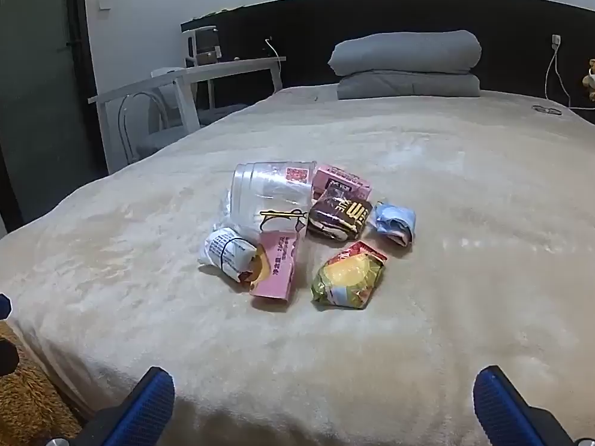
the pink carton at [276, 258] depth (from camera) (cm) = 32.5
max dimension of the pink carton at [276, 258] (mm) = 60
